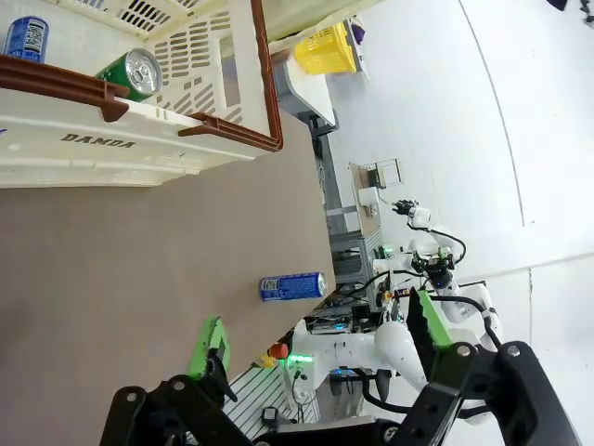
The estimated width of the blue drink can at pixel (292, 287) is 5.0 cm.
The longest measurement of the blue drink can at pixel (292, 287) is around 13.9 cm.
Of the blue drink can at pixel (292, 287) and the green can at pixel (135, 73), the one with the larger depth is the blue drink can.
